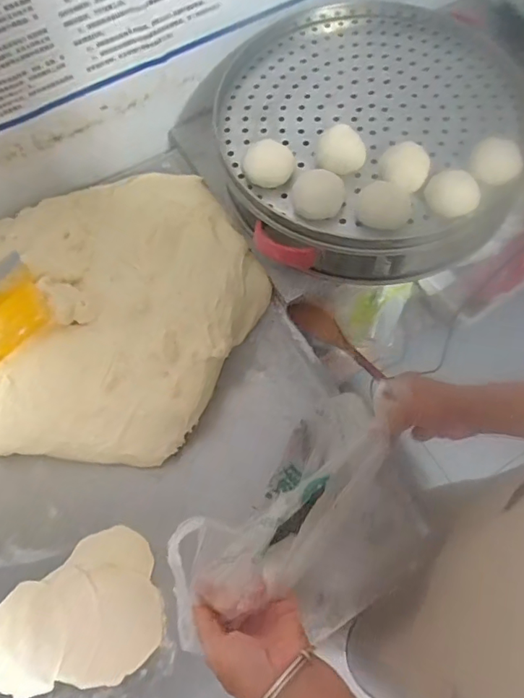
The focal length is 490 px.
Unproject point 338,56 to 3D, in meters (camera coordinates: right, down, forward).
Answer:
(0.130, -0.484, 0.779)

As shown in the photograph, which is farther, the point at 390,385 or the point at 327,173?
the point at 327,173

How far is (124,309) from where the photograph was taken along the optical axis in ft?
2.210

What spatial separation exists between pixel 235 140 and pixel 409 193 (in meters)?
0.281

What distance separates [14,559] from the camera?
687 millimetres

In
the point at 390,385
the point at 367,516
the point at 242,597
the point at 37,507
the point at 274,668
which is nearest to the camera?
the point at 274,668

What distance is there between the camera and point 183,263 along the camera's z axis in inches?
26.64

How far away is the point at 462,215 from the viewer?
64.0 cm

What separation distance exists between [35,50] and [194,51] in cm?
22.5

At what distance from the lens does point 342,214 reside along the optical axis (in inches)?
26.33

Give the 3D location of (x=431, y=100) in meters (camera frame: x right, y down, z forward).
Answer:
(0.271, -0.396, 0.733)

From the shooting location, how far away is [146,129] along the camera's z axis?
839 mm

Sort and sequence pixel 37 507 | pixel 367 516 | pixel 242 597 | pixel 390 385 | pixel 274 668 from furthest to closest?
1. pixel 37 507
2. pixel 367 516
3. pixel 390 385
4. pixel 242 597
5. pixel 274 668

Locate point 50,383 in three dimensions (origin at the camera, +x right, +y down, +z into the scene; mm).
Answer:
(-263, 43, 659)

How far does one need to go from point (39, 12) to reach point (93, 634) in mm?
772

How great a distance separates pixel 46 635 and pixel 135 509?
0.163 meters

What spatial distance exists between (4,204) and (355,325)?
667mm

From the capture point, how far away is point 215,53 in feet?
2.572

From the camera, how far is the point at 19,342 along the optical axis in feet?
2.203

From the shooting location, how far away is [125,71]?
748 millimetres

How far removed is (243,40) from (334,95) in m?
0.177

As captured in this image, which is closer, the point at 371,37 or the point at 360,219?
the point at 360,219
